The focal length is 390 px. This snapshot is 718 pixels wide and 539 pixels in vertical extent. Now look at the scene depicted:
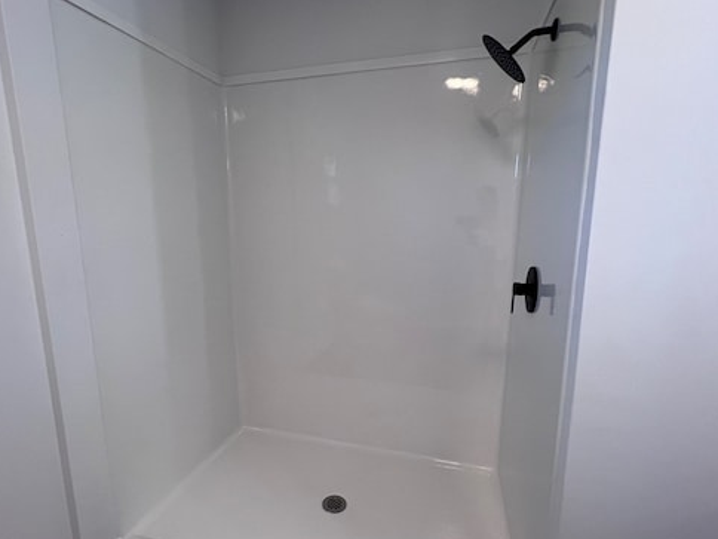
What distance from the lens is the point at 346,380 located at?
200cm

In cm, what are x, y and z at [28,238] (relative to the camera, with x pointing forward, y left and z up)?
(104, 92, 8)

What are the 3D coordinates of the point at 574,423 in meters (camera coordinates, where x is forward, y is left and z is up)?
(0.83, -0.46, -0.33)

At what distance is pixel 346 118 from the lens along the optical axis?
5.86 ft

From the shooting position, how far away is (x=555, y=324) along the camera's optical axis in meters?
0.97

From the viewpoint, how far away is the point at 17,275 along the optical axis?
3.35 ft

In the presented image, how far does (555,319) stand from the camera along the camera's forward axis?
978 millimetres

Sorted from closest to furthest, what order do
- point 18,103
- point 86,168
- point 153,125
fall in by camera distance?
1. point 18,103
2. point 86,168
3. point 153,125

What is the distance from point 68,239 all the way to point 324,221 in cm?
104

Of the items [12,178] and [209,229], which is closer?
[12,178]

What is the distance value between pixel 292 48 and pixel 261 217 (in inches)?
31.1

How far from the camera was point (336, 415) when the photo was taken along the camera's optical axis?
2.04m

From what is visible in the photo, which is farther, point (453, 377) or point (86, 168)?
point (453, 377)

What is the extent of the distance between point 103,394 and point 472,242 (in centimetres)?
156

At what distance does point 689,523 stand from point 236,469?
1.71 meters

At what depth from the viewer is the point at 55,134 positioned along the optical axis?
109 centimetres

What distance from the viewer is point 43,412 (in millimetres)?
1096

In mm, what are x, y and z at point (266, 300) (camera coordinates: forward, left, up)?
(2035, 497, -168)

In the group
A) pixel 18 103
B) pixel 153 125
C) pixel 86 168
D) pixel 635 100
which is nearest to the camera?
pixel 635 100

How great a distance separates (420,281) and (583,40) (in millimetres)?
1113

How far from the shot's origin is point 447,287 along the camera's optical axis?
1.80m

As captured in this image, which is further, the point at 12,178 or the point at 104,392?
the point at 104,392

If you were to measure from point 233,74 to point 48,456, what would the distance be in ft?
5.65
